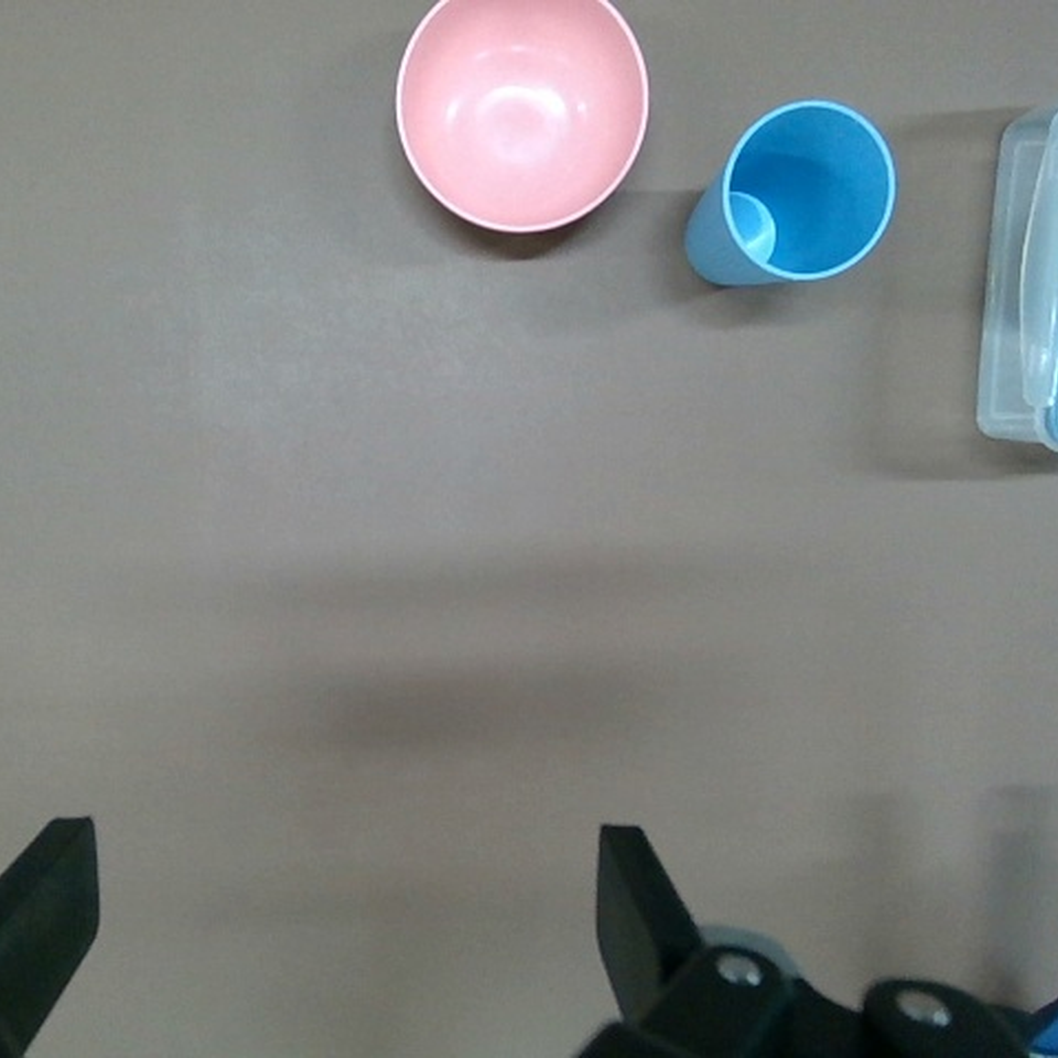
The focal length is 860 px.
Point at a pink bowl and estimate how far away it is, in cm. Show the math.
Location: (521, 93)
Opposite edges: (397, 115), (646, 115)
Size in the image = 646 − 397 = 249 px
Actual size ≈ 13.5 cm
Depth = focal length × actual size ÷ size in the image = 860 × 13.5 ÷ 249 = 46.6 cm
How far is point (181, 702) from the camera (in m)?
0.55
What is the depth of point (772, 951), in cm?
57.0
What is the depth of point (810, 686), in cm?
54.6
